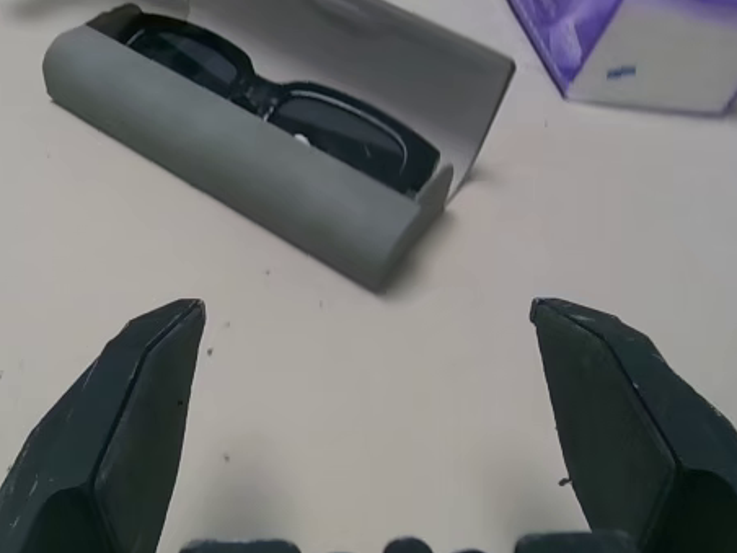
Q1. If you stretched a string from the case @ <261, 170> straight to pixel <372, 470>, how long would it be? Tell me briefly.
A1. Approximately 10 cm.

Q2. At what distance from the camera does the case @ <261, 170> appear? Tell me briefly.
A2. I'd estimate 21 cm.

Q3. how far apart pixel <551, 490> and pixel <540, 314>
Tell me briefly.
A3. 8 cm or so.

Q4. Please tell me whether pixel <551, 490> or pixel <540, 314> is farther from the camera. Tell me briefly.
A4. Pixel <551, 490>.

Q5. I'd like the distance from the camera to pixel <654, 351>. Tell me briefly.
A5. Roughly 10 cm from the viewpoint.

